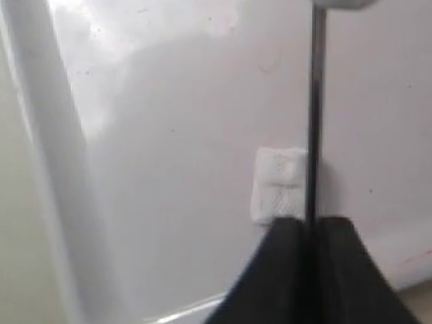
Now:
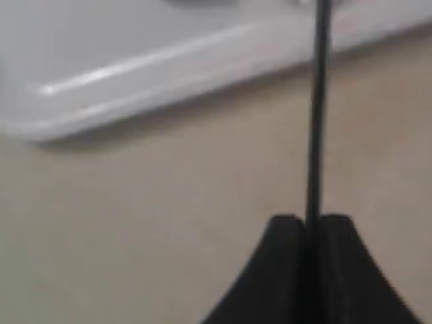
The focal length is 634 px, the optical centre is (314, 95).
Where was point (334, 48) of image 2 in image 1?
[427, 273]
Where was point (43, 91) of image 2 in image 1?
[154, 321]
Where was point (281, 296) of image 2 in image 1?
on the gripper
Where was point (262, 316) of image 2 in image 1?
on the gripper
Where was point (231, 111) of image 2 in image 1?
out of view
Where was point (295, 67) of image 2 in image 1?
hidden
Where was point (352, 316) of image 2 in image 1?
on the gripper
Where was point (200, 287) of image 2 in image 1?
out of view
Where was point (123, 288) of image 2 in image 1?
out of view
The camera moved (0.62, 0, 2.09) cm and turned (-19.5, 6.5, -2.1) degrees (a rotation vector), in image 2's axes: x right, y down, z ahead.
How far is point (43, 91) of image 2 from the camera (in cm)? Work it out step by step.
Same point in image 1: (154, 321)
Lens distortion: small
With the camera's turn undone = (154, 321) rotated by (19.5, -6.5, 2.1) degrees = (82, 93)
Shift in x = 82 - 43 = 39 px
Pixels from centre = 82 - 314 = -232 px
Depth = (focal length · move right - pixels from centre · move ahead) / shift = (634 · 0.62 - (-232) · 2.09) / 39 = (393.08 - (-484.88)) / 39 = 877.96 / 39 = 22.5 cm
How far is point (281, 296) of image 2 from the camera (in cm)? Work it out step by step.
Same point in image 1: it moves with the camera, so can't triangulate
Estimated depth ≈ 8.7 cm
